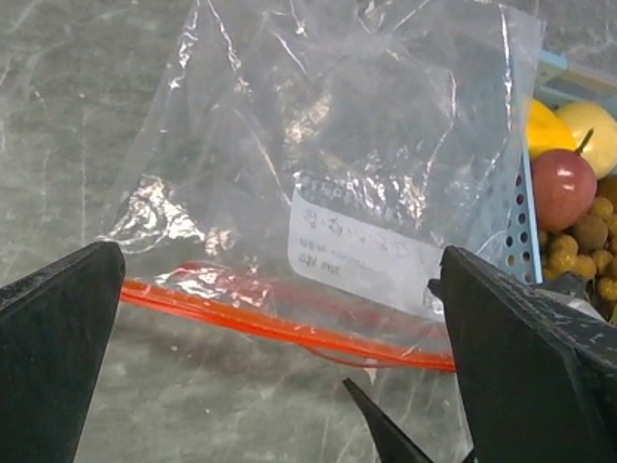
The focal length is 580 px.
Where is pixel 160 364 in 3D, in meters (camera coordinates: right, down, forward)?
(-0.091, 0.081, 0.364)

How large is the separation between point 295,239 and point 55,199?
149mm

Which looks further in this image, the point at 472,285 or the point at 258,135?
the point at 258,135

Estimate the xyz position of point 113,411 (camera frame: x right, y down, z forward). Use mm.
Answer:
(-114, 105, 346)

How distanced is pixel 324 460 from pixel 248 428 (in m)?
0.060

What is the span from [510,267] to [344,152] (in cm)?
16.2

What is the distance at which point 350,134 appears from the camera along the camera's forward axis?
1.277ft

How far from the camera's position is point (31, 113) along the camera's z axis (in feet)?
1.160

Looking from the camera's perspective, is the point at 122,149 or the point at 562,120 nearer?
the point at 122,149

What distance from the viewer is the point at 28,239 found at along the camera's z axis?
0.340m

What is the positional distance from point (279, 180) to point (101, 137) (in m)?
0.119

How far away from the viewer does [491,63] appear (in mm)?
391

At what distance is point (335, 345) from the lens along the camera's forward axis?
348 mm

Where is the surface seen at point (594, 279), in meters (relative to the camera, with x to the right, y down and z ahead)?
(0.232, 0.039, 0.476)

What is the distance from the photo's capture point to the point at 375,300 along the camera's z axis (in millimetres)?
377

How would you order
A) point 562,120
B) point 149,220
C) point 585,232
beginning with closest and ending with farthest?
point 149,220 < point 585,232 < point 562,120

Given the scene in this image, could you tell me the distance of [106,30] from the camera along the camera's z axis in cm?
38.7

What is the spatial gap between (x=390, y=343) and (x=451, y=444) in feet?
0.446

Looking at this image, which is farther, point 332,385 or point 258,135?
point 332,385

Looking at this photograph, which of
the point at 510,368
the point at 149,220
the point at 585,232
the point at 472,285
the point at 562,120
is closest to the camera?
the point at 510,368

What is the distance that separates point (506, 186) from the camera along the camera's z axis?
1.401ft

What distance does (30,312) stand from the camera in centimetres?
10.3

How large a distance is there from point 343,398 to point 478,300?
12.39 inches
